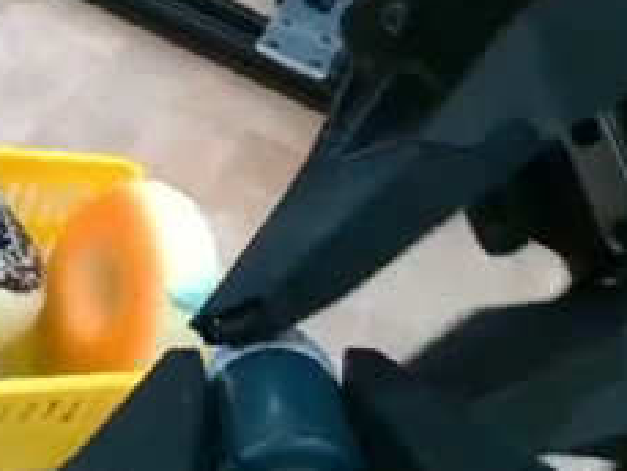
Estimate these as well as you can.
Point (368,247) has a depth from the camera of 13.3 centimeters.
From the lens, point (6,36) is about 48.5 centimeters away.
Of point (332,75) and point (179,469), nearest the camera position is point (179,469).
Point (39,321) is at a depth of 29.1 centimeters.
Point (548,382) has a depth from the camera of 13.8 centimeters.
